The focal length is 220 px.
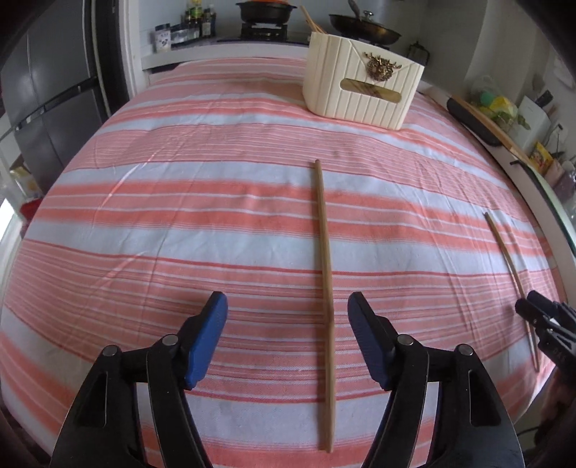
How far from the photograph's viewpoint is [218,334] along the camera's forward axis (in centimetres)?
9.4

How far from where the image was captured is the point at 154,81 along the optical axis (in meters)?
0.52

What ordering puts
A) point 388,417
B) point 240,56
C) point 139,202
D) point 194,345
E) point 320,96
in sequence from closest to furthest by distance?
point 388,417, point 194,345, point 139,202, point 320,96, point 240,56

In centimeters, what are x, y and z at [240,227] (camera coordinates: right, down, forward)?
(-3.3, -0.8, 15.7)

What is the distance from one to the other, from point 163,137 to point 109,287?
18.7 centimetres

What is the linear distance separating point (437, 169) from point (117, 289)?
0.38 meters

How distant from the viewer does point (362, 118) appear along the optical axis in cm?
28.3

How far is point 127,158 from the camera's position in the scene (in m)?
0.19

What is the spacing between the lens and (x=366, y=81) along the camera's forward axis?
9.09 inches

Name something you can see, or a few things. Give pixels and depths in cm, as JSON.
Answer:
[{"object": "wooden chopstick", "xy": [324, 252], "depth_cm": 15.4}]

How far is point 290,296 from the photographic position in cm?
13.3

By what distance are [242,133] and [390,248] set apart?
0.19 meters

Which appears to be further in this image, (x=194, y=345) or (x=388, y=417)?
(x=194, y=345)

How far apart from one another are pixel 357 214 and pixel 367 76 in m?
0.21

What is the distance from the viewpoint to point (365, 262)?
0.15m

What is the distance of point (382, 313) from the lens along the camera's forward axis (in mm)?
131

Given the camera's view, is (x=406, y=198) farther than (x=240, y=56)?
No

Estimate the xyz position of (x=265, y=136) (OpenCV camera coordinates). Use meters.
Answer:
(-0.023, -0.112, 0.228)
